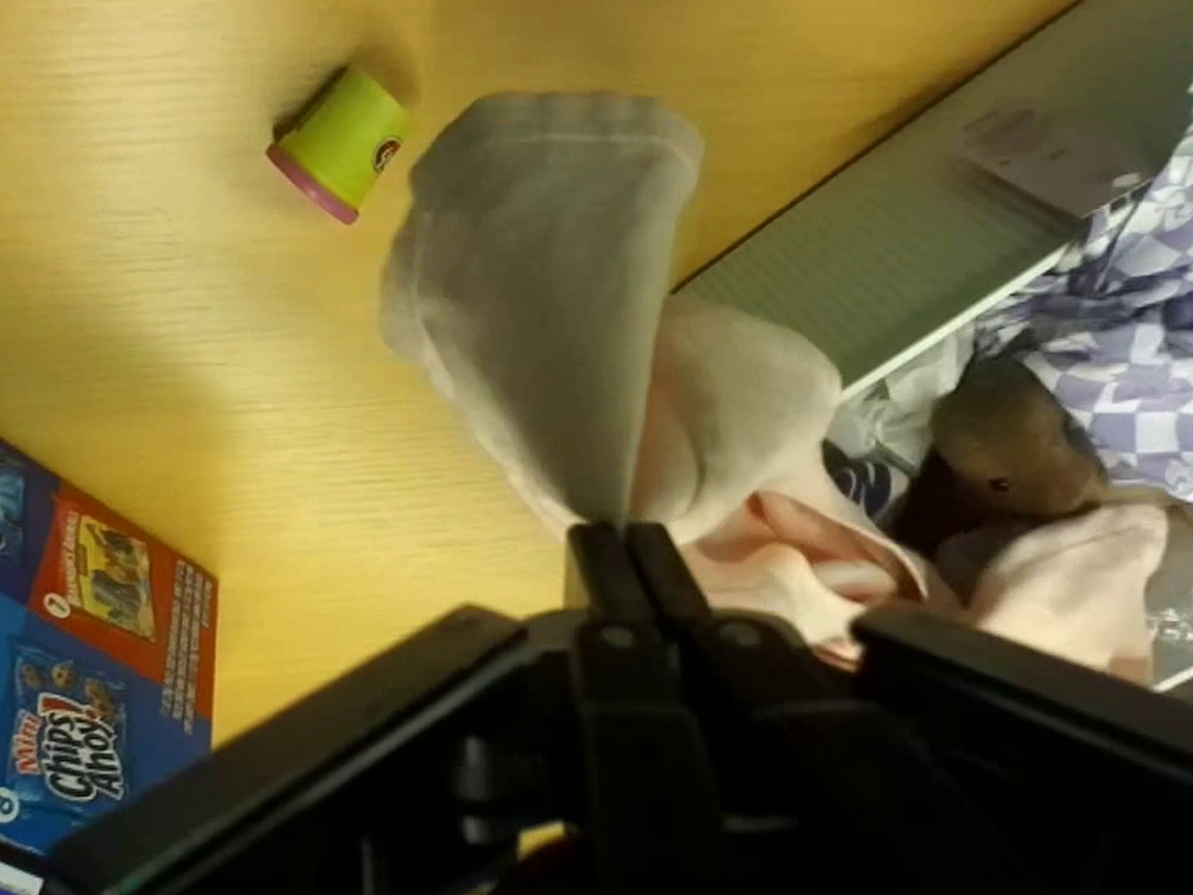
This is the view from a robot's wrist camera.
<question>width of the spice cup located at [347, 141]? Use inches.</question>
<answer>2.3</answer>
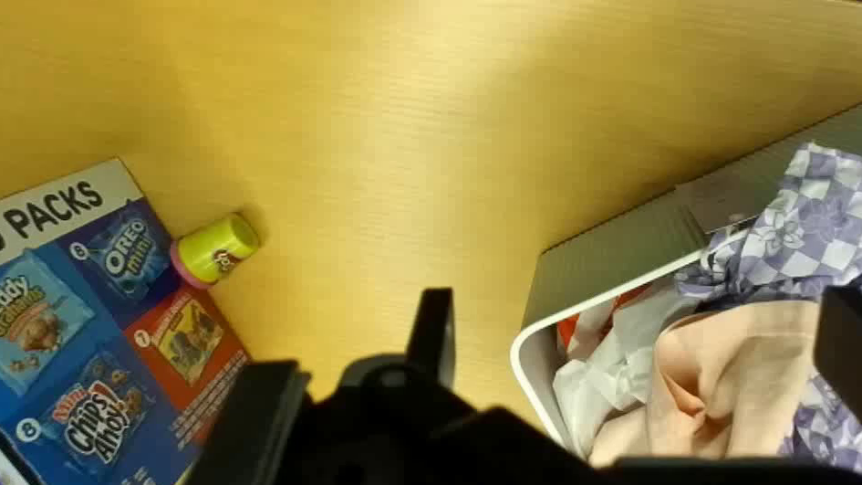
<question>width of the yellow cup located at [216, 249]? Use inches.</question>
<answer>1.8</answer>
